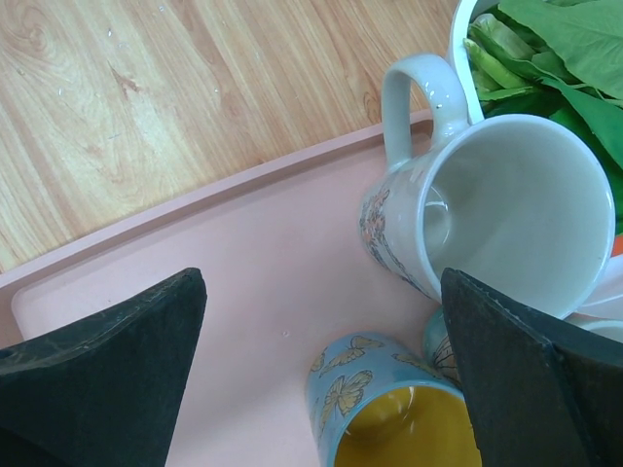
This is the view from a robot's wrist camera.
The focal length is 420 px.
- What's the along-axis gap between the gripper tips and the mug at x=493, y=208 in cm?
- 9.6 centimetres
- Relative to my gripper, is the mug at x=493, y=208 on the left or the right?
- Right
